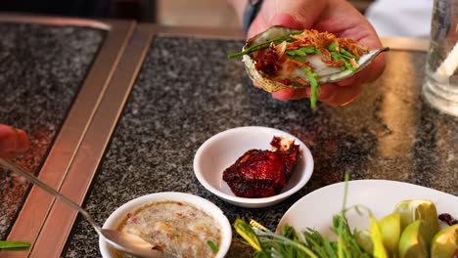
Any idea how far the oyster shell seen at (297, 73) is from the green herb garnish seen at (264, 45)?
~3.2cm
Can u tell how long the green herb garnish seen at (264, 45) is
~5.6cm
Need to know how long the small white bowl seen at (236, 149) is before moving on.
~8.7cm
